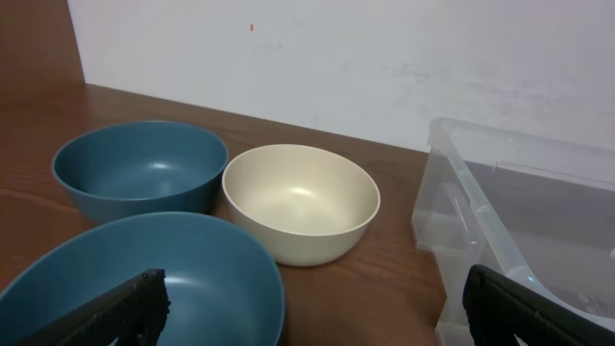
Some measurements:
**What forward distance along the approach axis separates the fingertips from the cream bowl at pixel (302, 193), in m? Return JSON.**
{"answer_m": 0.290}

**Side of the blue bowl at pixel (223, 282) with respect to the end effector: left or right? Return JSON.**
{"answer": "left"}

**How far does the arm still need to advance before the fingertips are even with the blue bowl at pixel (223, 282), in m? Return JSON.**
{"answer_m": 0.126}

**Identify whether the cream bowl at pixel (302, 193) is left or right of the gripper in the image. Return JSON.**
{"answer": "left"}

